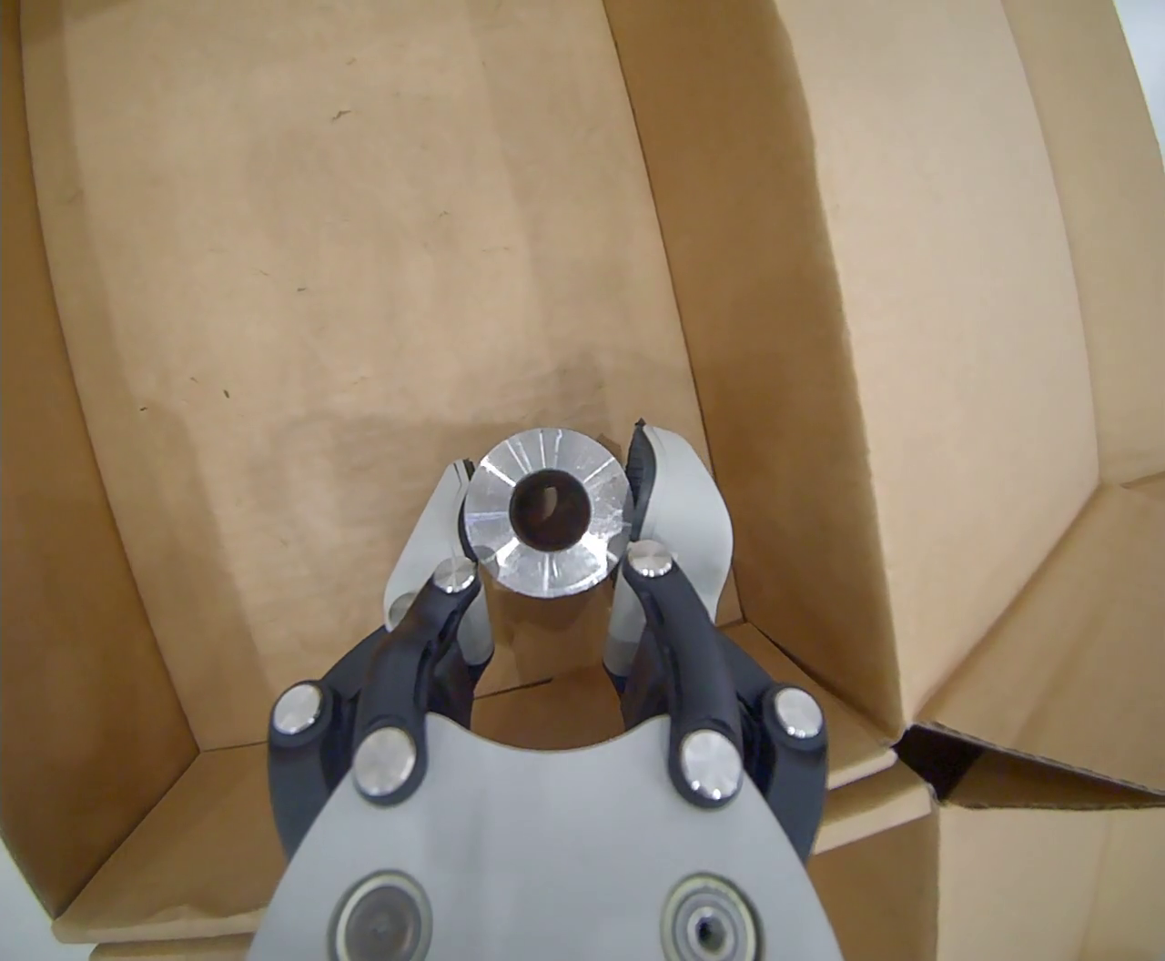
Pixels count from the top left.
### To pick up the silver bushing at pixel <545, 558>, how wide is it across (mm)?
I'd estimate 38 millimetres.

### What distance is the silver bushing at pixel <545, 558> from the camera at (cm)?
It's 10.0 centimetres away.

